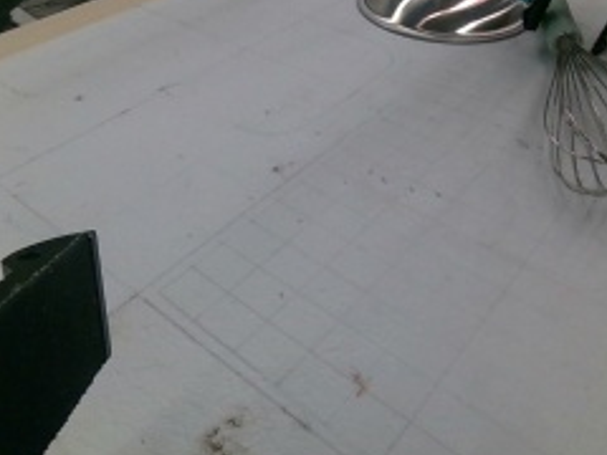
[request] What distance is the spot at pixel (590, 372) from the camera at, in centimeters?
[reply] 21 cm
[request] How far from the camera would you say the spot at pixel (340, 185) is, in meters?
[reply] 0.30 m
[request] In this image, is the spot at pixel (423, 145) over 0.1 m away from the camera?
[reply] yes
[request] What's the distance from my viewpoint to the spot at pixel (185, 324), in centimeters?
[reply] 23 cm
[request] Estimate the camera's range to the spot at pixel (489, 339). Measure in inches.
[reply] 9 in
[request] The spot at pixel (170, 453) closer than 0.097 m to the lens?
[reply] no
